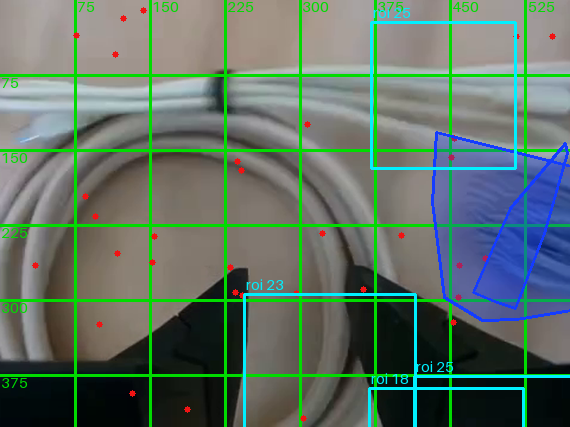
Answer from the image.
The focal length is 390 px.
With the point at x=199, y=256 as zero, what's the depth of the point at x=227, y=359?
About -5.7 cm.
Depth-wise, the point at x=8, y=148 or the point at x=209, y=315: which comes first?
The point at x=209, y=315.
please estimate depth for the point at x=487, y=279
About 11.8 cm.
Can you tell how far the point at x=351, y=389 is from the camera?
About 12.0 cm.
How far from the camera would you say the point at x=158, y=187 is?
About 13.2 cm.
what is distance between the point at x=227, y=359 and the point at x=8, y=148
About 12.9 cm.
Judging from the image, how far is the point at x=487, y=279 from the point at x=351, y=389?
About 5.3 cm.
